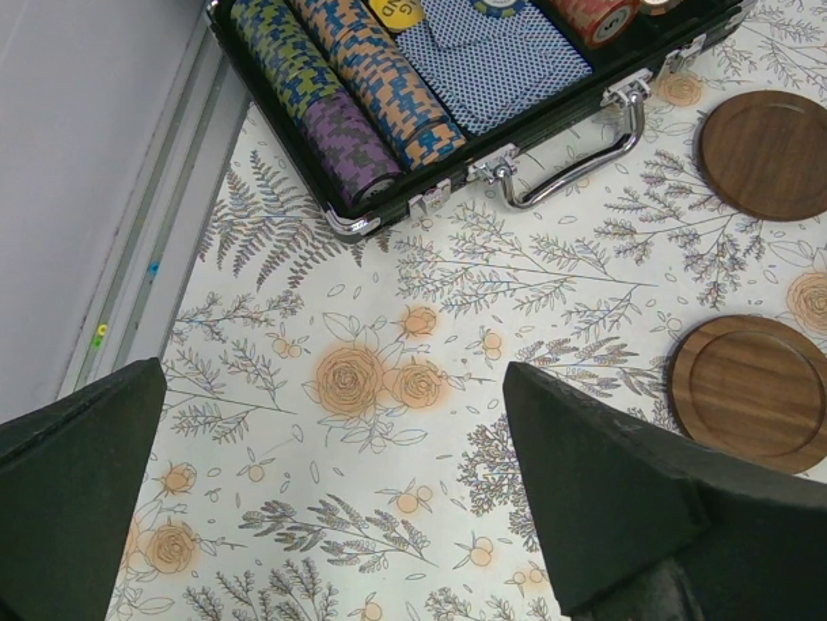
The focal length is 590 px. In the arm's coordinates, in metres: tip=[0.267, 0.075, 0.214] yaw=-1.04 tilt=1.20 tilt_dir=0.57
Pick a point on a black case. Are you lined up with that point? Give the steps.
Black case: pixel (666, 40)
Where the gripper would land if it went straight down: (373, 444)
Error right in the picture ≈ 0.185 m
Error up in the picture ≈ 0.231 m
Picture right, in the arm's axes = (cos(yaw), sin(yaw)) = (cos(-1.04), sin(-1.04)) = (0.506, -0.862)
Picture up, in the arm's axes = (-sin(yaw), cos(yaw)) = (0.862, 0.506)
Move = error right × picture right + error up × picture up = 0.185 × (0.506, -0.862) + 0.231 × (0.862, 0.506) = (0.293, -0.043) m
Target = tip + move = (0.267, 0.075) + (0.293, -0.043) = (0.560, 0.032) m
Length of the move = √(0.293² + (-0.043)²) = 0.296 m
Lined up (within 0.02 m)? 0.296 ≥ 0.02, so no
